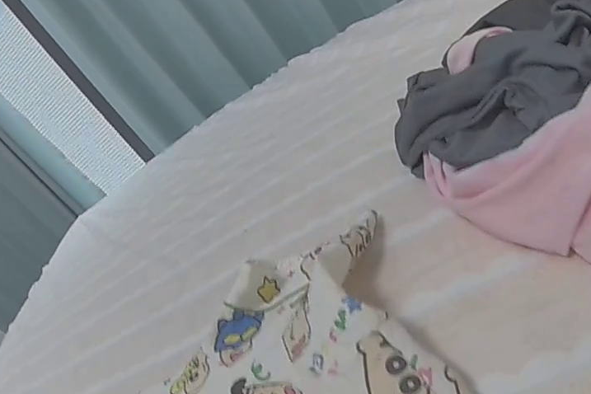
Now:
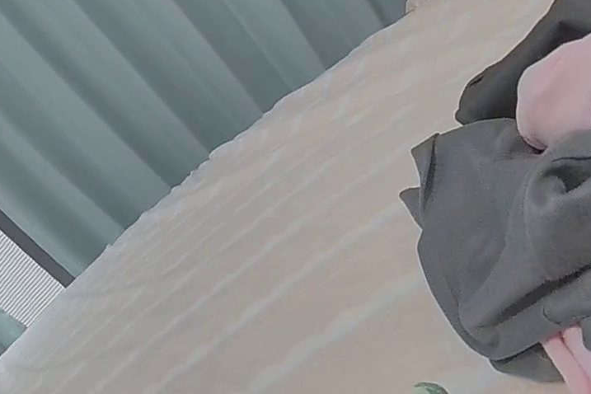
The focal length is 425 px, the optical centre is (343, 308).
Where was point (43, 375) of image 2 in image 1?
[142, 211]
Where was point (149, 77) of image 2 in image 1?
out of view
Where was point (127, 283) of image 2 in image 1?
[216, 150]
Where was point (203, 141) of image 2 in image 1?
[281, 47]
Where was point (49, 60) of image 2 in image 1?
out of view
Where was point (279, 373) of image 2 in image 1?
[320, 184]
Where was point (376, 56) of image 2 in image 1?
[429, 1]
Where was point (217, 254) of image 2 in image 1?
[290, 130]
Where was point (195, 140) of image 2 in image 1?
[274, 46]
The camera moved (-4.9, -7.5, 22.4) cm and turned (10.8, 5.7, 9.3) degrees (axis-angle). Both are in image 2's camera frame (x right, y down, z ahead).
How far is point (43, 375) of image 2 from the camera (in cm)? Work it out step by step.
In image 1: (142, 211)
Lens distortion: too large to triangulate
Depth by eye ≈ 56.7 cm
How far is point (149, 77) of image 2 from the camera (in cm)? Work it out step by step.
In image 1: out of view, so can't triangulate
Depth by eye ≈ 104.9 cm
